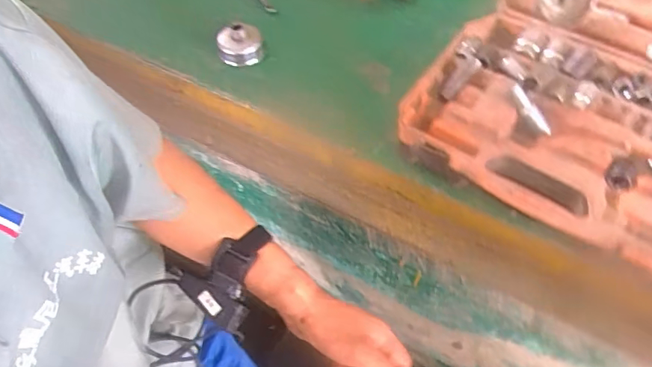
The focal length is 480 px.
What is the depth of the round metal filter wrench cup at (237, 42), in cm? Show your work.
Opposite edges: (216, 45), (263, 45)
Physical size ≈ 7.3 cm
Apparent size = 263 - 216 = 47 px
Distance = focal length × physical size / apparent size = 480 × 7.3 / 47 = 74.6 cm
